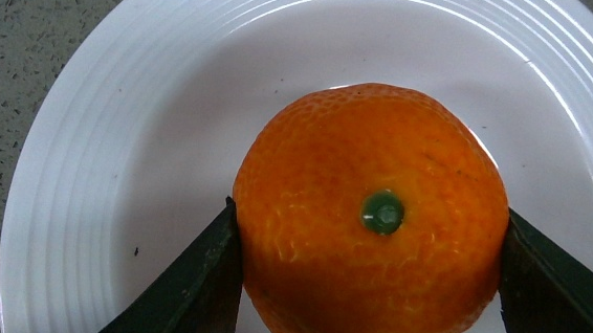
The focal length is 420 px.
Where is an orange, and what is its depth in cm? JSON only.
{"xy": [365, 298], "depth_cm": 7.8}
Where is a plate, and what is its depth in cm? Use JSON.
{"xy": [288, 8], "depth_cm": 14.5}
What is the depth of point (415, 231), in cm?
7.9
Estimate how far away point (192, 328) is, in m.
0.068
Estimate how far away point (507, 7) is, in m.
0.153
